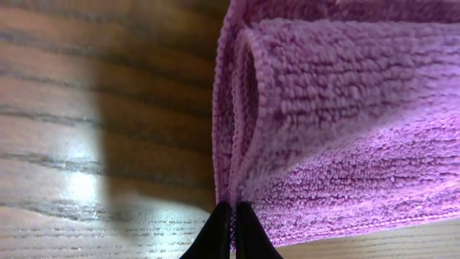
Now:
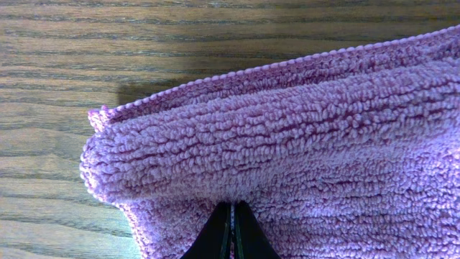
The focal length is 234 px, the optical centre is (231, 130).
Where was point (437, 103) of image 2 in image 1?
out of view
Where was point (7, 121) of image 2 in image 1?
out of view
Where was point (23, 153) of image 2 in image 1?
[67, 13]
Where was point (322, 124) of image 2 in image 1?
out of view
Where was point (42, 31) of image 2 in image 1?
out of view
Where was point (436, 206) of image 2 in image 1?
out of view
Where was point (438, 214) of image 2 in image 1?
out of view
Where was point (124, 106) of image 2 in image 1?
out of view
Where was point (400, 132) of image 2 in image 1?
out of view
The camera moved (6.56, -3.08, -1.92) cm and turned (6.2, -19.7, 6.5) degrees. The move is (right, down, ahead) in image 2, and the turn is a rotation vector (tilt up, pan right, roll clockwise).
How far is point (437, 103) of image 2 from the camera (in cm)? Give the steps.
In image 1: out of view, so can't triangulate
Estimated depth ≈ 6.5 cm
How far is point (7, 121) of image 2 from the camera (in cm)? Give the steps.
In image 1: out of view, so can't triangulate
Estimated depth ≈ 9.7 cm
